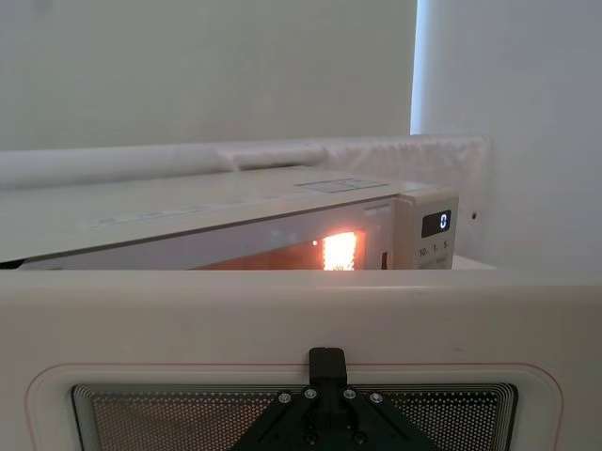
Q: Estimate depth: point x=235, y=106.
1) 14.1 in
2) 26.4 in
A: 2)
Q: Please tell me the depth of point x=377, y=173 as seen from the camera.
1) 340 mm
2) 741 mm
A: 2)
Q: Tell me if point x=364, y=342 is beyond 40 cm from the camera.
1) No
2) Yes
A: 1)
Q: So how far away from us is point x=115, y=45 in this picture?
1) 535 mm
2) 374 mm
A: 1)
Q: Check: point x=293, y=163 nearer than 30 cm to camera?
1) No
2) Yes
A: 1)
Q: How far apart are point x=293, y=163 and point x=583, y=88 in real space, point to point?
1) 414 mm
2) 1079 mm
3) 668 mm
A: 3)
